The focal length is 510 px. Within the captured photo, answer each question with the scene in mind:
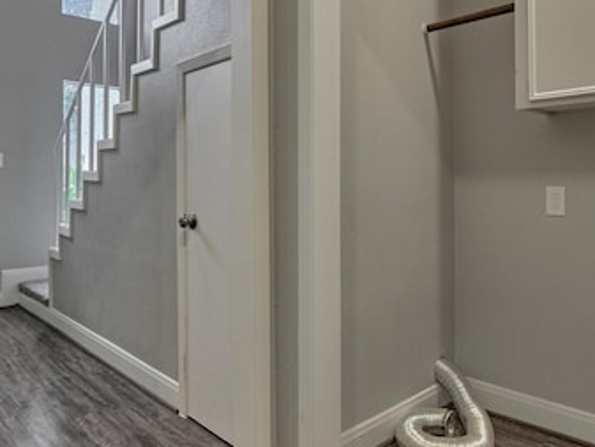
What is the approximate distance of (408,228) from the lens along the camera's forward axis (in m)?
2.32

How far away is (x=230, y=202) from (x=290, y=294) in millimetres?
583

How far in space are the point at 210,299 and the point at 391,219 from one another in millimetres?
885

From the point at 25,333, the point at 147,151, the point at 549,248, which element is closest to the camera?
the point at 549,248

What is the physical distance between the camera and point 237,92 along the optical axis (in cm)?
174

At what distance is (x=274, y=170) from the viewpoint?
176cm

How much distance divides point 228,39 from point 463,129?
1234mm

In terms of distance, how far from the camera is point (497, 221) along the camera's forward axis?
7.88ft

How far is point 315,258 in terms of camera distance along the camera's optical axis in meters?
1.66

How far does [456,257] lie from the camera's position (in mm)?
2570

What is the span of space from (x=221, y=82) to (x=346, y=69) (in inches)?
21.6

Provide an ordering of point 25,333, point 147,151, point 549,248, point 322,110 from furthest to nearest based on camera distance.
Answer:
point 25,333
point 147,151
point 549,248
point 322,110

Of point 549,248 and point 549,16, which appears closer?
point 549,16

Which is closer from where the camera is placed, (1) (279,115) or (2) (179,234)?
(1) (279,115)

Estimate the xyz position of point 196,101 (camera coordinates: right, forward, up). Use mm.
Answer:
(-459, 2351, 571)

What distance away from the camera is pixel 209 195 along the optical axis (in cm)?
230

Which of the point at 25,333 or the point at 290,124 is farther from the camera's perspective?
the point at 25,333

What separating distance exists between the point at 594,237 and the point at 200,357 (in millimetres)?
1854

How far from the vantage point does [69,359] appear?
3411 millimetres

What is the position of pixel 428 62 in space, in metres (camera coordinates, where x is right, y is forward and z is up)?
(0.64, 2.36, 0.78)

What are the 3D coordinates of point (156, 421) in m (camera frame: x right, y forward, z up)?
(-0.66, 2.56, -0.93)

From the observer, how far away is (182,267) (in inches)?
99.4

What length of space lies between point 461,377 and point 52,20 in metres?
4.74
